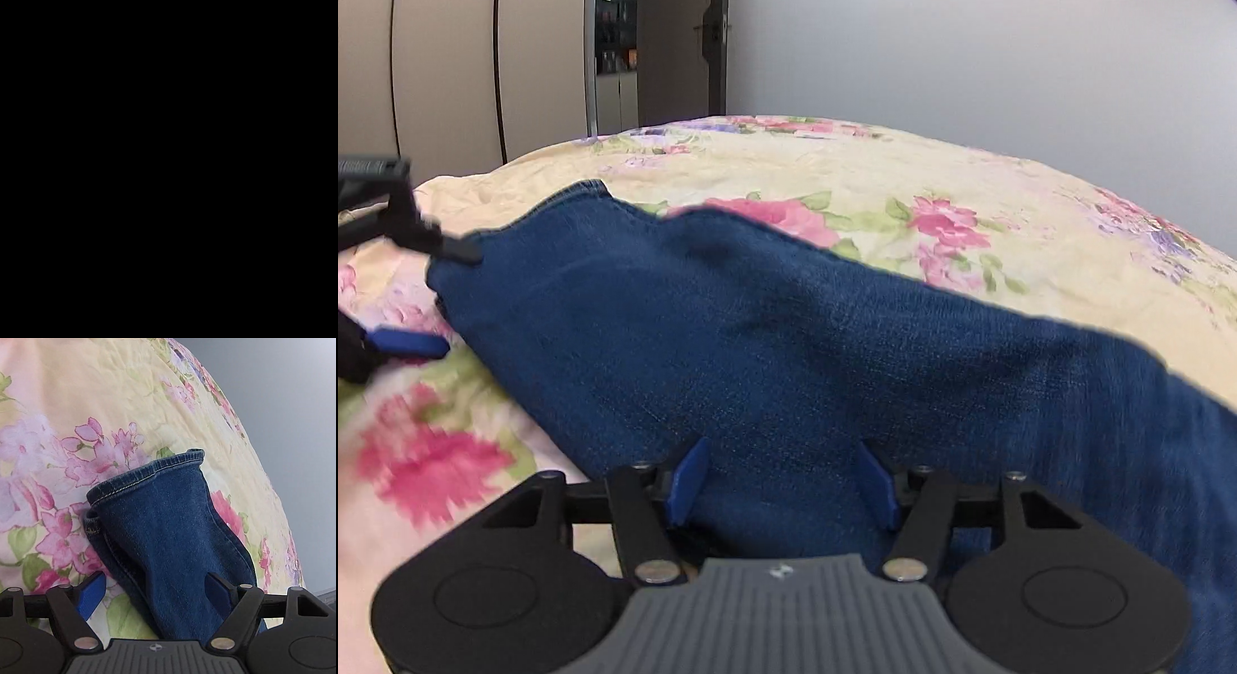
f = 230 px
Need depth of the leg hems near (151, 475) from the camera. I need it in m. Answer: 0.175
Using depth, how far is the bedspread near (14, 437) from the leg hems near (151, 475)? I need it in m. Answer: 0.102
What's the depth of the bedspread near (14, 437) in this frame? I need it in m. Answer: 0.115
